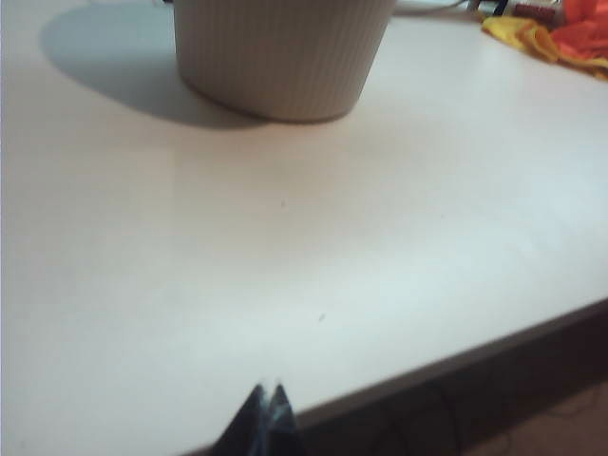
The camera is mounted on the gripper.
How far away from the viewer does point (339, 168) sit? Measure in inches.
Looks like 14.2 inches.
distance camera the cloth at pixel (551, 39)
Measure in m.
Roughly 0.759 metres from the viewpoint.
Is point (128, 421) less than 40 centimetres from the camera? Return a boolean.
true
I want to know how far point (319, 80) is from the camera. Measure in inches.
Its depth is about 14.7 inches.
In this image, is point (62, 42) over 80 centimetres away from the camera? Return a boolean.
false
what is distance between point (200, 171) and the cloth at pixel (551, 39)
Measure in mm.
Just about 728 millimetres.
